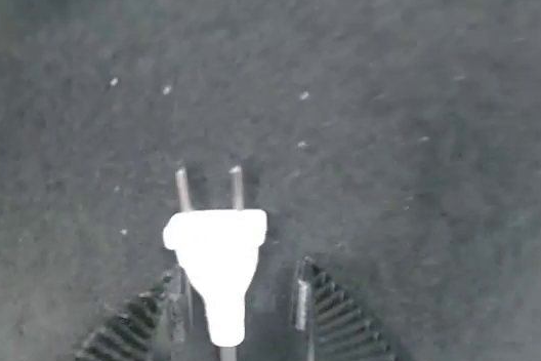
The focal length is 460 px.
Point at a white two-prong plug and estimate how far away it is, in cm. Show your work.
Position in the image: (214, 242)
Opposite edges: (164, 243), (256, 262)
Size in pixels = sqrt((256 - 164)^2 + (262 - 243)^2) = 94 px
Real size ≈ 2.4 cm
Depth = focal length * real size / size in pixels = 460 * 2.4 / 94 = 11.7 cm
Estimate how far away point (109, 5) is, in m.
0.10
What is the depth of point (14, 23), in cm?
10.1
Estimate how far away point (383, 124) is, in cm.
11.6
